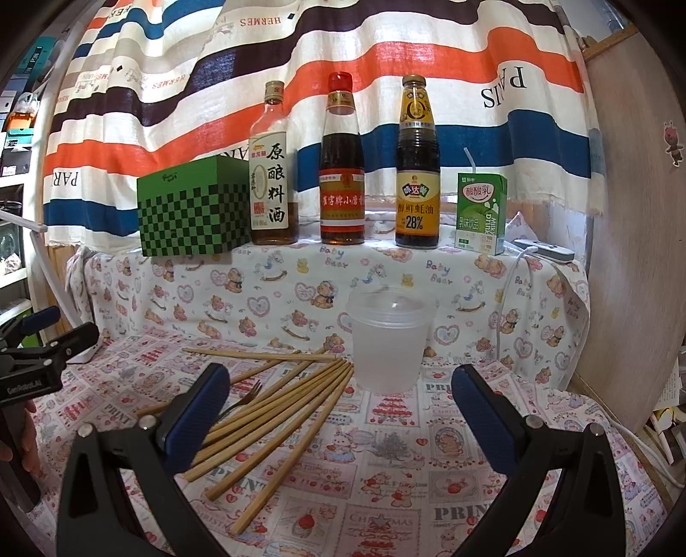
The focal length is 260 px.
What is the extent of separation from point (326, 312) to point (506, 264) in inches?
9.79

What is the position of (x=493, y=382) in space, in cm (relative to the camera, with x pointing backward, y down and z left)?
(-26.8, 11.4, -18.7)

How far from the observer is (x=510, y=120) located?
22.6cm

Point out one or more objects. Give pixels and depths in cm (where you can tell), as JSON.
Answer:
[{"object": "wooden panel", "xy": [635, 257]}, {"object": "small dark fork", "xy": [242, 401], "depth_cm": 25.0}, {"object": "green drink carton", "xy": [480, 212], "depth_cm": 30.0}, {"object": "clear plastic cup", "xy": [388, 343]}]

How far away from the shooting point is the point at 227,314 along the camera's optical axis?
1.215 ft

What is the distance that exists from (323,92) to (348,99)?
0.156 feet

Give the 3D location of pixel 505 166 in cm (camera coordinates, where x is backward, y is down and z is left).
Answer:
(-29.6, -17.8, -23.9)

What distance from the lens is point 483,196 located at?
0.955ft

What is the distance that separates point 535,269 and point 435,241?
146 millimetres

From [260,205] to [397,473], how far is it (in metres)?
0.354

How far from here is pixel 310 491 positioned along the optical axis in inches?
5.99

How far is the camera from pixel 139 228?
0.324 m

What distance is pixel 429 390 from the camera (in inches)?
10.80

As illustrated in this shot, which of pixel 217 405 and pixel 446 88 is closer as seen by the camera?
pixel 217 405

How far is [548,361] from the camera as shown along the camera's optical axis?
31.9cm

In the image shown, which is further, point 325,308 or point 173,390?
point 325,308

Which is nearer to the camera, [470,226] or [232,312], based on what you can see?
[470,226]

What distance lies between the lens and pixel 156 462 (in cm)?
4.4
